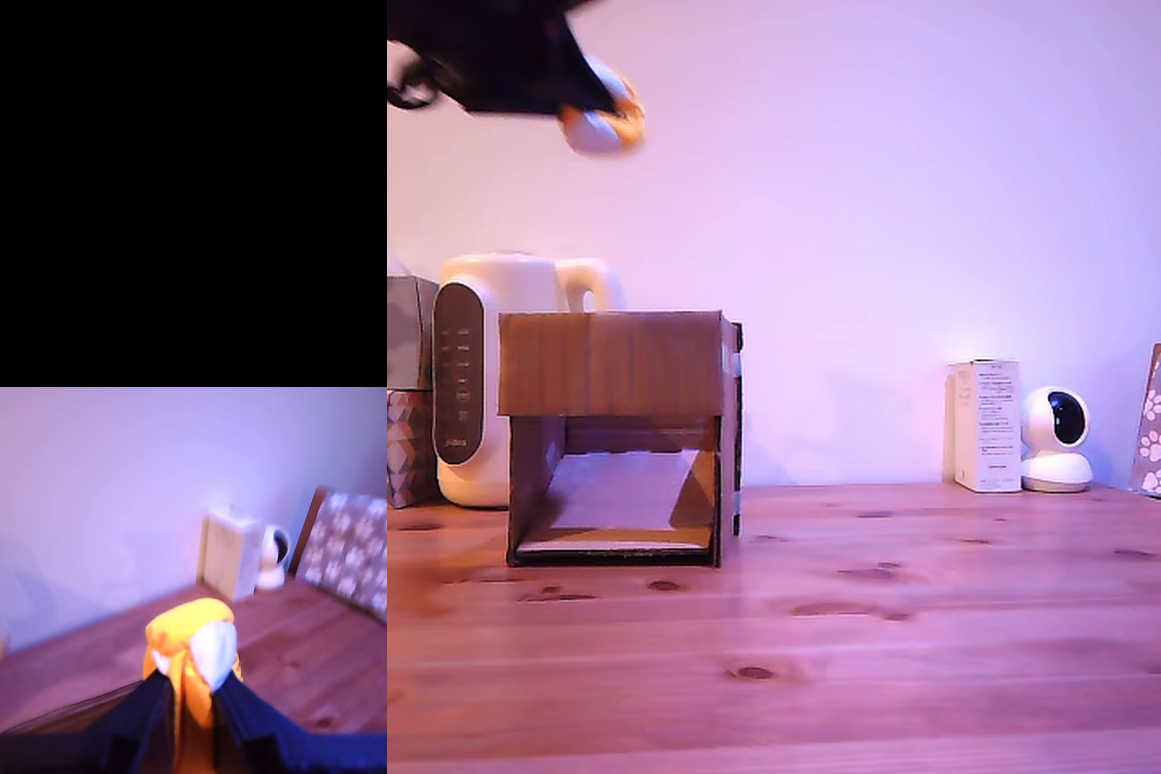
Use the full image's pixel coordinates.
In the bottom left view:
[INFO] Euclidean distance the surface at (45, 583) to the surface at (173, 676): 46 centimetres.
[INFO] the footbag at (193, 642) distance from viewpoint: 10 centimetres.
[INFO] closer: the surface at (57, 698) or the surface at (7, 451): The surface at (7, 451).
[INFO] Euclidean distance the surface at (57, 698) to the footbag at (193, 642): 43 centimetres.
